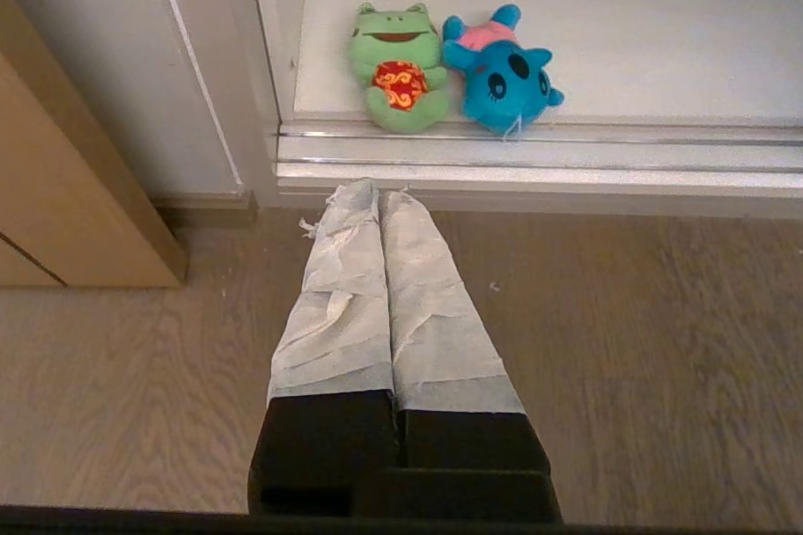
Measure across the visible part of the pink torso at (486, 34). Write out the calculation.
True size ≈ 7.4 cm
Edge pixels: (456, 41), (511, 30)
Apparent size = √((511 - 456)² + (41 - 30)²) = 56 px
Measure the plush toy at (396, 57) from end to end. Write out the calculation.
True size ≈ 16.0 cm
Edge pixels: (388, 11), (411, 132)
Apparent size = √((411 - 388)² + (132 - 11)²) = 123 px
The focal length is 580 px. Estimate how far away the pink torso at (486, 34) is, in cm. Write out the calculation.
Distance = focal length × true size / apparent size = 580 × 7.4 / 56 = 76.6 cm
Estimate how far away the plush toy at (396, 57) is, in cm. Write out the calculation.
Distance = focal length × true size / apparent size = 580 × 16.0 / 123 = 75.4 cm
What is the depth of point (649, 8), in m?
0.816
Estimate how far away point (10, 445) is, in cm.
66.0
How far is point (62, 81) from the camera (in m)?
0.419
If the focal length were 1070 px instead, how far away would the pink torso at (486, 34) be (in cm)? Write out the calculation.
Distance = focal length × true size / apparent size = 1070 × 7.4 / 56 = 141.4 cm
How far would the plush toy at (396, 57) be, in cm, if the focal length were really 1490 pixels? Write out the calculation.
Distance = focal length × true size / apparent size = 1490 × 16.0 / 123 = 193.8 cm
